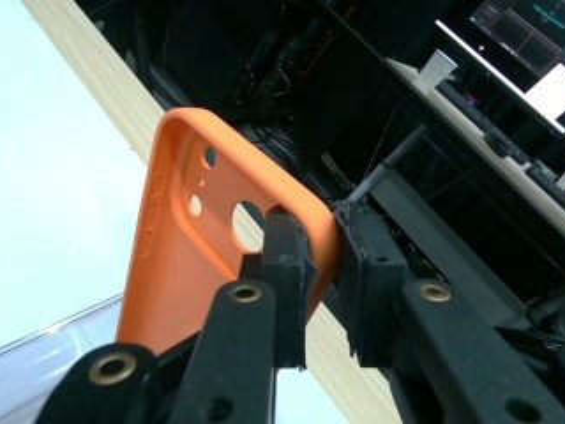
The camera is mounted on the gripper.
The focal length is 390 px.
Q: If I'm looking through this camera, how far away is the case at 196,257?
A: 0.137 m
Q: depth of the surface at 359,246
A: 0.080 m
Q: Which sits closer to the camera, the surface at 120,29 or the surface at 362,340, in this frame?
A: the surface at 362,340
Q: What's the camera depth reading for the surface at 271,151?
A: 1.838 m
Q: What's the depth to the surface at 542,218?
A: 0.783 m
Q: Which has the larger distance to the camera, the surface at 304,55 or the surface at 292,227?
A: the surface at 304,55
